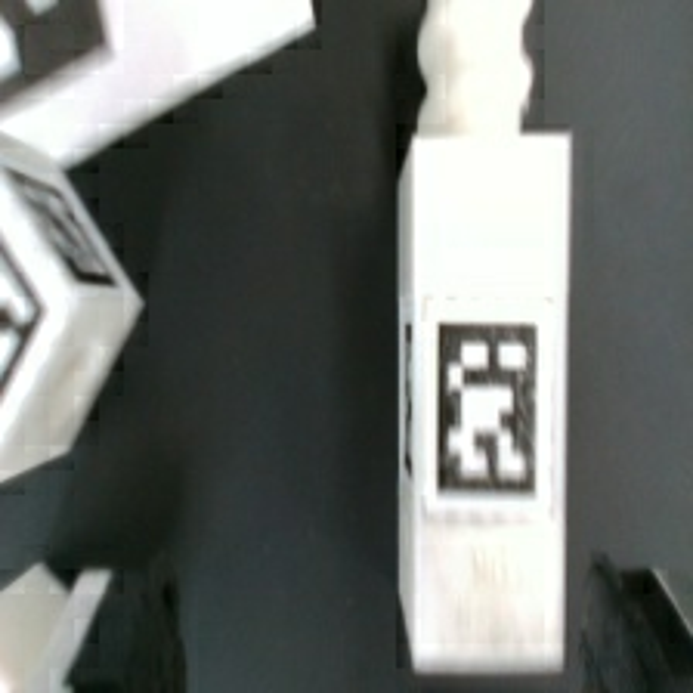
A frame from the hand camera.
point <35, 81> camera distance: 12.2 centimetres
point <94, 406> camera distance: 12.6 centimetres
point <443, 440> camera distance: 9.6 centimetres
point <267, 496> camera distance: 12.7 centimetres
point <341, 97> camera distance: 12.3 centimetres
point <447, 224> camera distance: 9.4 centimetres
